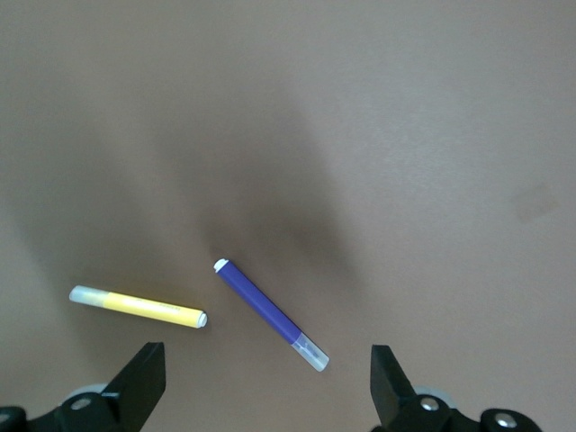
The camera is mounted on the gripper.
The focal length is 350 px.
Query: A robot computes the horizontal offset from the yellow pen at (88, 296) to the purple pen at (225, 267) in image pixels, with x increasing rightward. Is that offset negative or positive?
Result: Positive
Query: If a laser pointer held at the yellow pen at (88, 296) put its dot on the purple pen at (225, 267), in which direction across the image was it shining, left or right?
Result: Right
